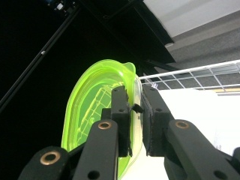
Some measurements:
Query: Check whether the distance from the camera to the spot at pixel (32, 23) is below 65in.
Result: Yes.
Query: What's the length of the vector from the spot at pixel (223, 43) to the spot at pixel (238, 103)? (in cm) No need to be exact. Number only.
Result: 153
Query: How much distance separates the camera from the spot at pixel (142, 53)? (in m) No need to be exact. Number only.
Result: 1.60
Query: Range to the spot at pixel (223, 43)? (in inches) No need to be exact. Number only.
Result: 57
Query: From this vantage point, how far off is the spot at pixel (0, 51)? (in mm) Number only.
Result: 916
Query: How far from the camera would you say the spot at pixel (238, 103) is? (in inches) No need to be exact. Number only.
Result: 8
